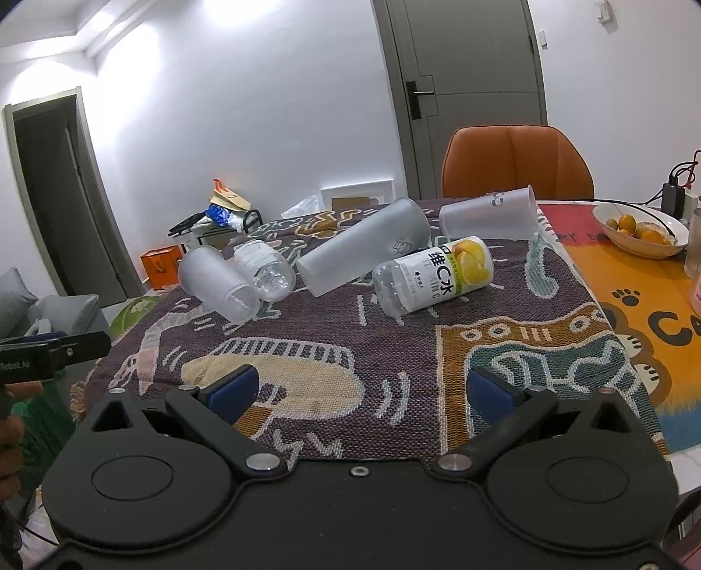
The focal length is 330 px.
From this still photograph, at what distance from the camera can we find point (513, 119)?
1485 mm

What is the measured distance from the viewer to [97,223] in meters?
2.12

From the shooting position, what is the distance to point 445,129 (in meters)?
1.60

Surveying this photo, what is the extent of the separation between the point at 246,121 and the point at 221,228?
712 millimetres

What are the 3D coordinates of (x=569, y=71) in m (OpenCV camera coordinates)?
(0.936, -0.979, 0.987)

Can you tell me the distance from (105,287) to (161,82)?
194.0cm

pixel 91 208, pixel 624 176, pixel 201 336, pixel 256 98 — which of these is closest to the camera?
pixel 201 336

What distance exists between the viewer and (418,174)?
1.77 meters

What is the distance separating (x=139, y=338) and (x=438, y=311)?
434mm

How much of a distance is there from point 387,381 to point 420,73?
5.743ft

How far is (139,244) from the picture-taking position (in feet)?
7.92

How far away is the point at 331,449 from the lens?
22.7cm

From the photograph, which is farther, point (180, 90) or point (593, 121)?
point (180, 90)

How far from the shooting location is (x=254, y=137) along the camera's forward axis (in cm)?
181.2

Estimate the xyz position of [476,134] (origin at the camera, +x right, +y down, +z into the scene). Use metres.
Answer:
(0.336, -0.450, 0.831)

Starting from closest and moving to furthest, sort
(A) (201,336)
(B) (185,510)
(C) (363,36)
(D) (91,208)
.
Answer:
1. (B) (185,510)
2. (A) (201,336)
3. (C) (363,36)
4. (D) (91,208)

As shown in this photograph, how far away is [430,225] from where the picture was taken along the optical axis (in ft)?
1.85

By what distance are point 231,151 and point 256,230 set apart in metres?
1.47

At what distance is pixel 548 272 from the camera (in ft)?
1.12

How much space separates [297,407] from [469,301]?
213mm

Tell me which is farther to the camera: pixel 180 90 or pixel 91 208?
pixel 91 208

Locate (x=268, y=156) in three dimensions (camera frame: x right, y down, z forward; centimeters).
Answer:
(-56.8, -83.4, 187.1)

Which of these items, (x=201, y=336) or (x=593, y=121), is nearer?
(x=201, y=336)
